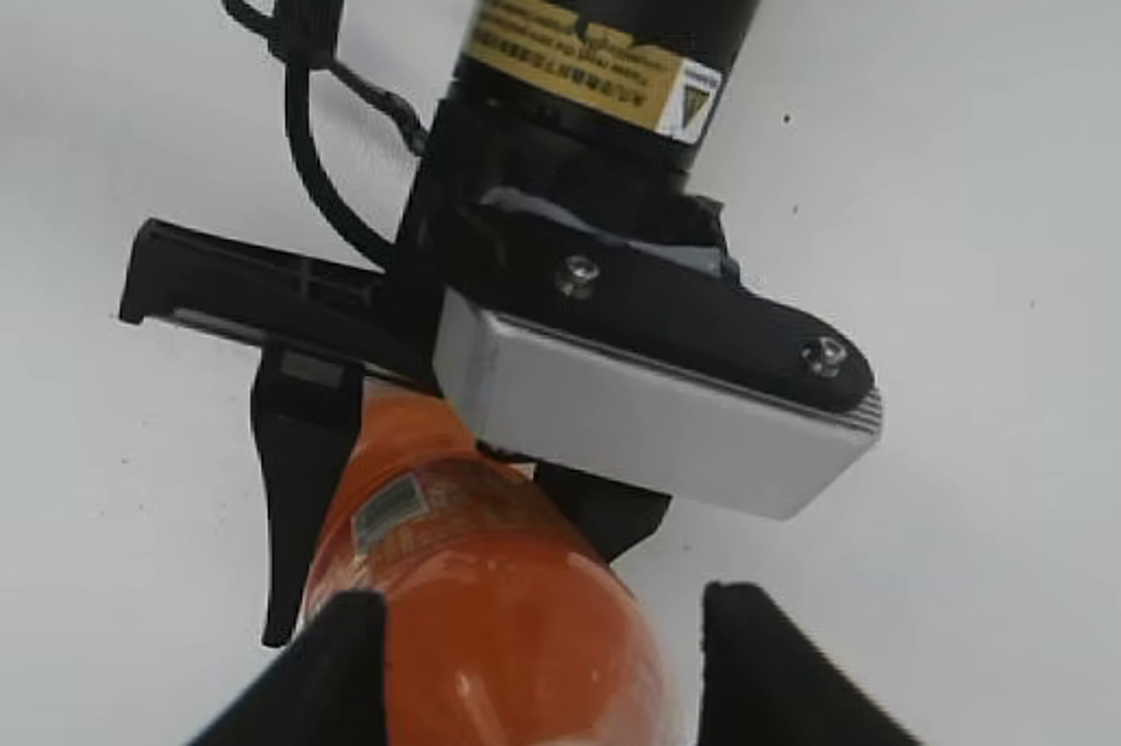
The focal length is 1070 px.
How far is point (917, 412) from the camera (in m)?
0.37
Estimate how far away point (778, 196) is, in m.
0.35
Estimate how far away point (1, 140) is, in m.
0.30
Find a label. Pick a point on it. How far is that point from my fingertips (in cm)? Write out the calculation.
Where the fingertips would meet: at (552, 667), depth ≈ 12.1 cm
Label: at (593, 66), depth ≈ 19.4 cm
Ahead = object depth − fingertip depth = 19.4 − 12.1 = 7.3 cm
Right of the fingertips ≈ 0.7 cm
Down from the fingertips ≈ -9.4 cm
Total distance = √(ahead² + right² + down²) = √(7.3² + 0.7² + (-9.4)²) = 11.9 cm
